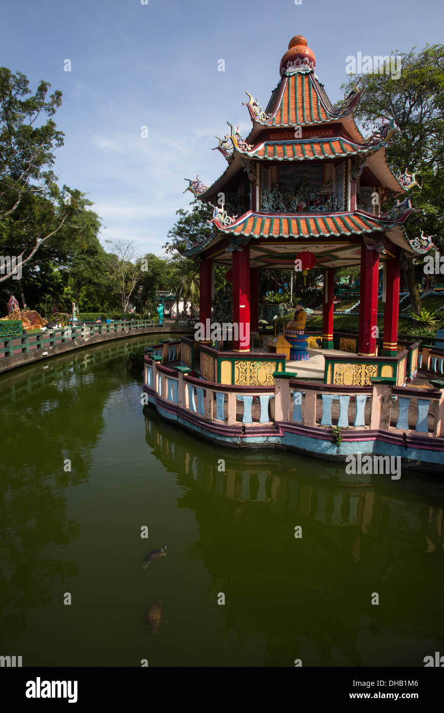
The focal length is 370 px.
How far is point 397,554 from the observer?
4.84 m

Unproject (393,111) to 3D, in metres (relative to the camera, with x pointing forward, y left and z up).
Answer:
(22.06, -10.33, 14.78)

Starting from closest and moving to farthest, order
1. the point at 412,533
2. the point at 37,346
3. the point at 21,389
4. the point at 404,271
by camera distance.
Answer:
the point at 412,533 < the point at 21,389 < the point at 37,346 < the point at 404,271

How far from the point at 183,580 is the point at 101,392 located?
9.88 meters

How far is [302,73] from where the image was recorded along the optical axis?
11422 mm

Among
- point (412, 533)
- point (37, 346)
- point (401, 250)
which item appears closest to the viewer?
point (412, 533)

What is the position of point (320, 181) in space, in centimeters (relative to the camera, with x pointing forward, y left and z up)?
(1016, -274, 485)

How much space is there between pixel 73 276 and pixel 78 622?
4477 centimetres

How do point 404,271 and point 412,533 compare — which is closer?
point 412,533

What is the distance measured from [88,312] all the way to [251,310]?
3756cm

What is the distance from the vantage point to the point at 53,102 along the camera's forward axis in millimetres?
28438

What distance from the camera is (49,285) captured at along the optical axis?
41406 millimetres

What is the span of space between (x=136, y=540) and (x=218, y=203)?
1035 cm

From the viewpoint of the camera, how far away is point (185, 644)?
11.6ft

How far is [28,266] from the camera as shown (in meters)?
39.6

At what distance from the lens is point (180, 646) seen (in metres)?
3.52

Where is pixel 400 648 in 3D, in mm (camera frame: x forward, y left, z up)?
(3541, -1722, -2823)

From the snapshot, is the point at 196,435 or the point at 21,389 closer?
the point at 196,435

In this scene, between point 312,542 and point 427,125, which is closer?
point 312,542

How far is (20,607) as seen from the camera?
4008 mm

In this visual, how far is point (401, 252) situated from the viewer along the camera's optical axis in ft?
37.7

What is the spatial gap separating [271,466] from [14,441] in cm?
615
